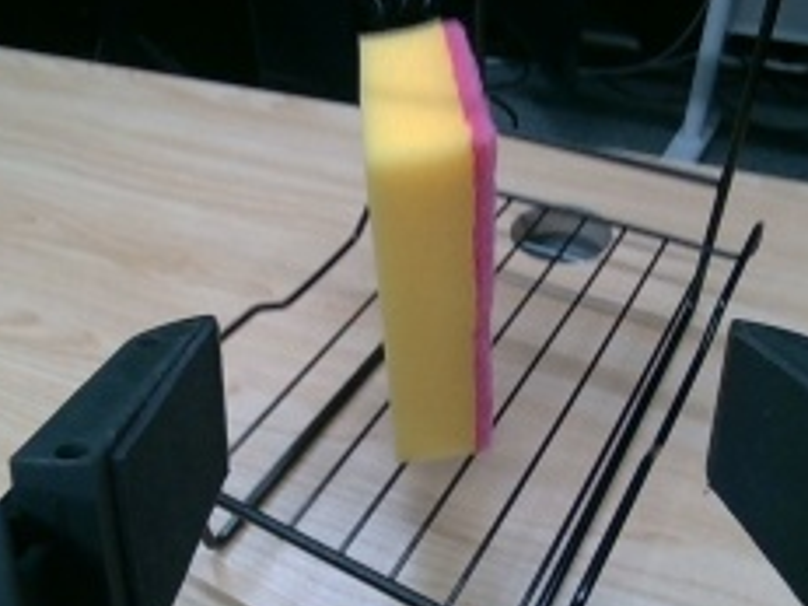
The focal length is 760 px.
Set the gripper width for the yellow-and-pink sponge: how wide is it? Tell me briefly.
From the image, the width of the yellow-and-pink sponge is estimated at 2.8 centimeters.
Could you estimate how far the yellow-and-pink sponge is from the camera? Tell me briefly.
Relative to the camera, the yellow-and-pink sponge sits at a depth of 18.3 centimeters.
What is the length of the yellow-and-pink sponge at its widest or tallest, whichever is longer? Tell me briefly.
The longest side of the yellow-and-pink sponge is approximately 12.8 centimeters.
